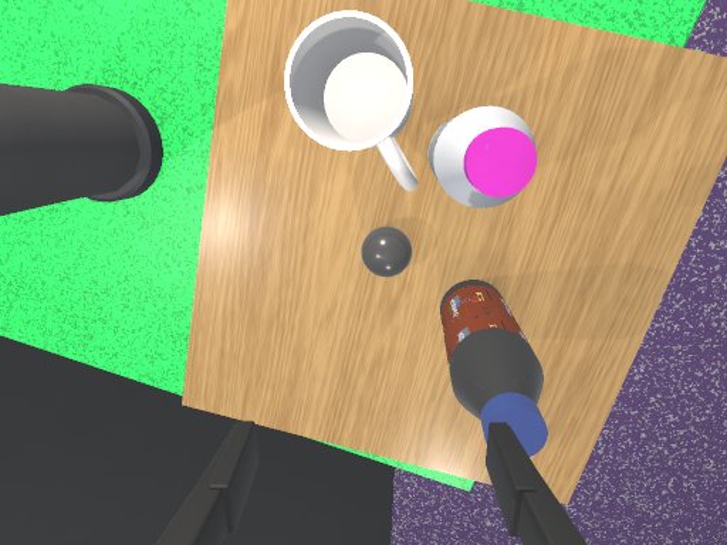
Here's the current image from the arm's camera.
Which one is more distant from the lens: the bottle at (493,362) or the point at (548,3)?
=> point at (548,3)
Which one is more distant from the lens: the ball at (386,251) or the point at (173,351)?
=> point at (173,351)
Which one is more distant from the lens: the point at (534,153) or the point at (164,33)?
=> point at (164,33)
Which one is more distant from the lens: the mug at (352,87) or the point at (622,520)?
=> point at (622,520)
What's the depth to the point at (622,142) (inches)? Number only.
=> 12.9
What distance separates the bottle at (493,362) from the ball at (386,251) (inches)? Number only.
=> 4.7
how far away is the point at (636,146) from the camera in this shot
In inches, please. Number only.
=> 12.9
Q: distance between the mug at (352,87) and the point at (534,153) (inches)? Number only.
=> 7.3
